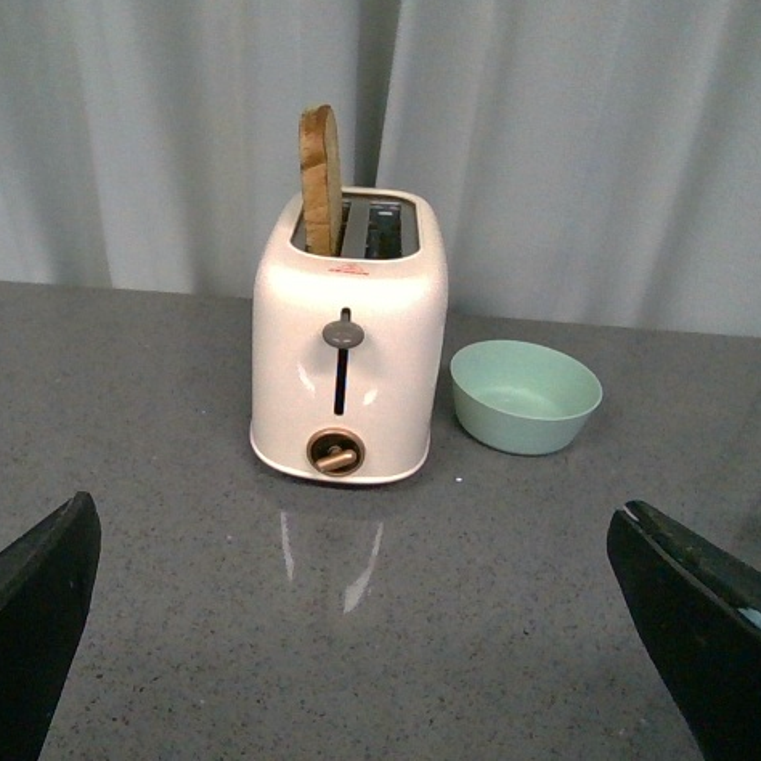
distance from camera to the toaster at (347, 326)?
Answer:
Its depth is about 14.6 inches.
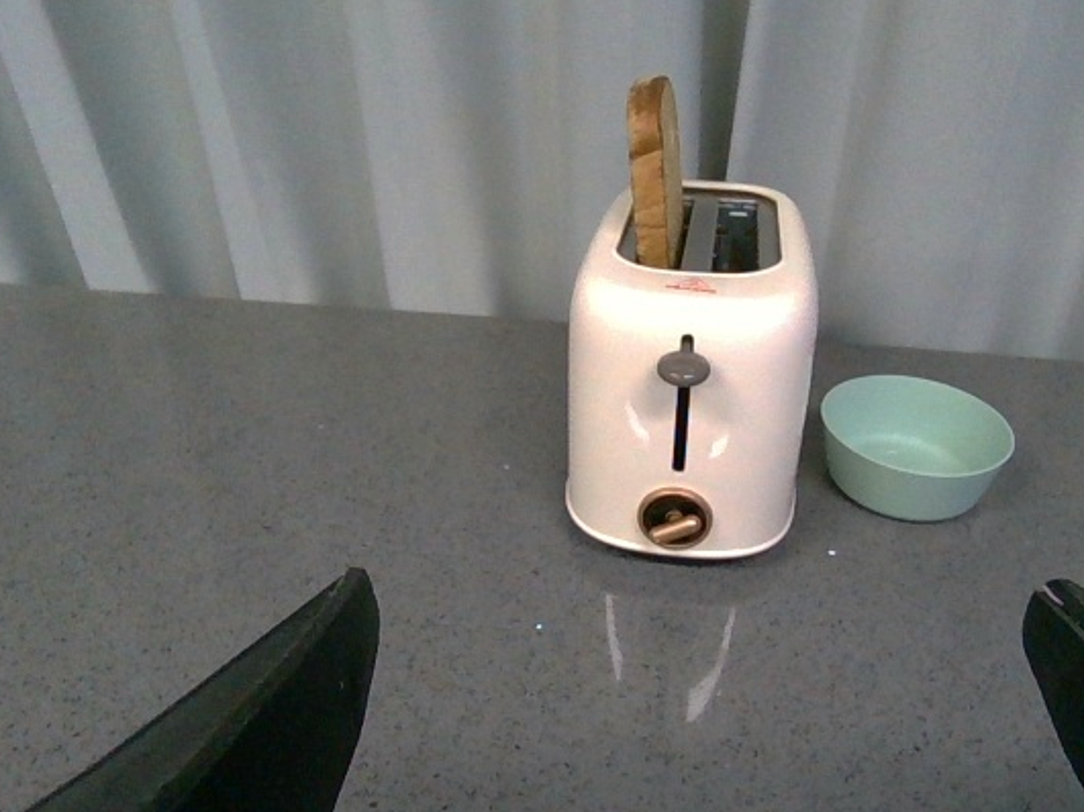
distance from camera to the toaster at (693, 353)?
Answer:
Its depth is about 14.6 inches.
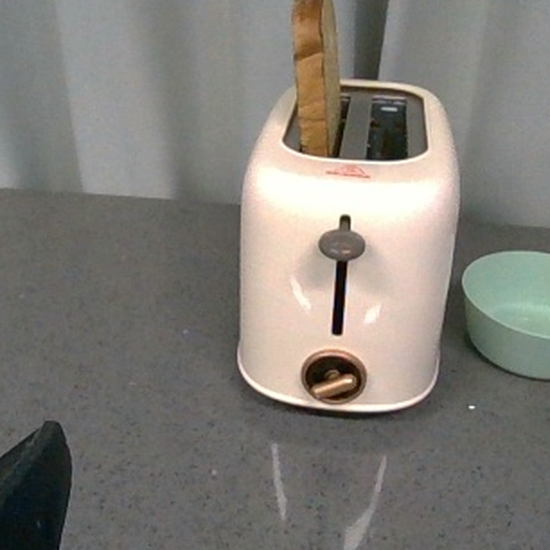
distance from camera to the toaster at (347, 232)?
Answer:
Its depth is about 14.5 inches.
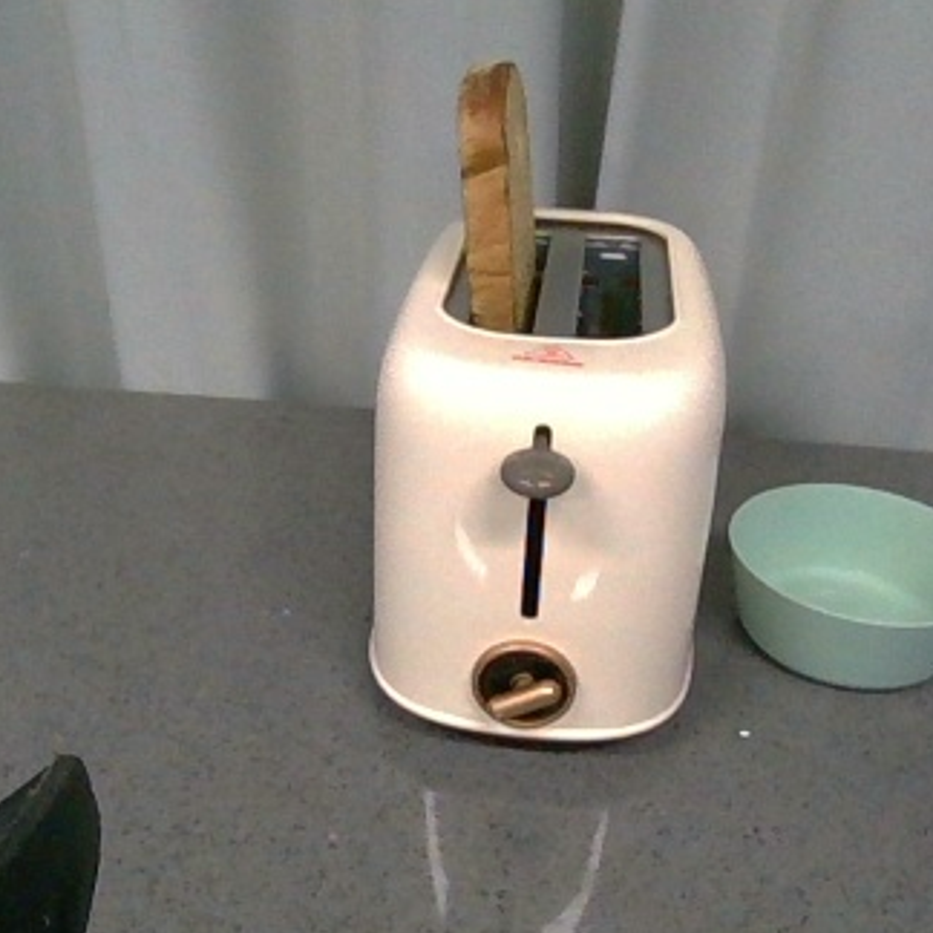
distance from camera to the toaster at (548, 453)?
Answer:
Its depth is about 14.6 inches.
